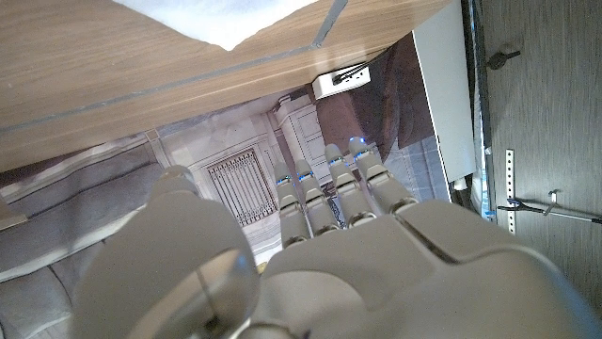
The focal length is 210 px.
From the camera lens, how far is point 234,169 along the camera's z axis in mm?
595

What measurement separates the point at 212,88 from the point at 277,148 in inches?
10.64

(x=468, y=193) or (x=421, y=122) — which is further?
(x=468, y=193)

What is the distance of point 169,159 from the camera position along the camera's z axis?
555 mm

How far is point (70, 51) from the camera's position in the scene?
0.549 feet

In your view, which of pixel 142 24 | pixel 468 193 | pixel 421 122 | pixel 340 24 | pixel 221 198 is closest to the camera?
pixel 142 24

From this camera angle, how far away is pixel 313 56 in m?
0.373

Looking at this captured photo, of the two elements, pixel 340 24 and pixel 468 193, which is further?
pixel 468 193

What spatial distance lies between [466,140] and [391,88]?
4.556 ft

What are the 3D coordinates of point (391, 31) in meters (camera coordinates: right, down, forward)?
(0.170, -0.239, 0.377)

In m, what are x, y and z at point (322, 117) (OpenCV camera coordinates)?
(0.074, -0.160, 0.623)

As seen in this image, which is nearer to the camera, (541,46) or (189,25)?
(189,25)

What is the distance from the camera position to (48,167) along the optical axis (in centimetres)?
51.4

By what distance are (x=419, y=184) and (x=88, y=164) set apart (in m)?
0.961

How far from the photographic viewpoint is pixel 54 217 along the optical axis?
1.785 feet

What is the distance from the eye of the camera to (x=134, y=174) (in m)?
0.540

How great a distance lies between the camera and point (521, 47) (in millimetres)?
1224

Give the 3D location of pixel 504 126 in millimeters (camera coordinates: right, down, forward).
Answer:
(1426, -311, 1441)

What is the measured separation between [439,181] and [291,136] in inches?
21.29

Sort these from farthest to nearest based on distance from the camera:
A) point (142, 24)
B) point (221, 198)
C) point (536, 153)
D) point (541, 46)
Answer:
point (536, 153)
point (541, 46)
point (221, 198)
point (142, 24)

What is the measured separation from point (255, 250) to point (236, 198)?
156 millimetres

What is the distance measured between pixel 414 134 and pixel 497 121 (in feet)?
4.310

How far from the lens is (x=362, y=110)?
656 mm
